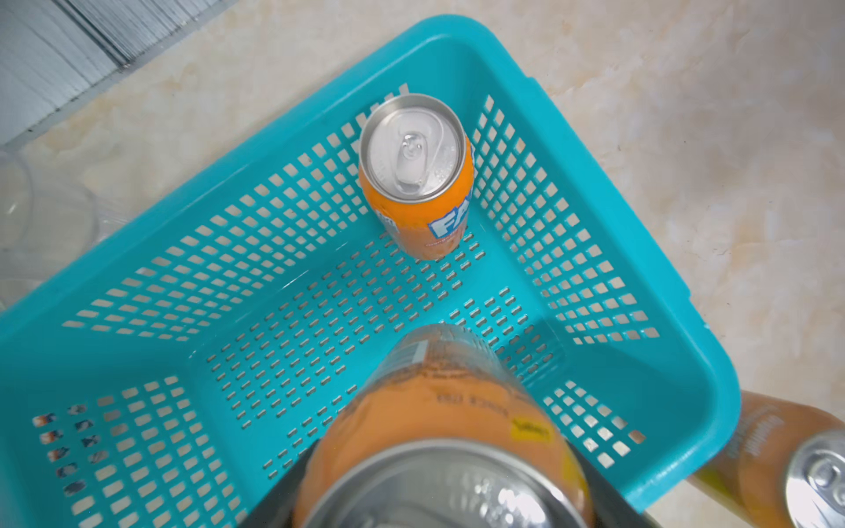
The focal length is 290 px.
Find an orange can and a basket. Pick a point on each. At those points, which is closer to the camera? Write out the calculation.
Orange can: at (418, 169), depth ~ 14.4 cm
Basket: at (198, 345), depth ~ 25.3 cm
Comparison: 14.4 < 25.3
Answer: orange can
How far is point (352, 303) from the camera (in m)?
0.25
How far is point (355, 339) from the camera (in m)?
0.25
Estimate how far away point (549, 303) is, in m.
0.23
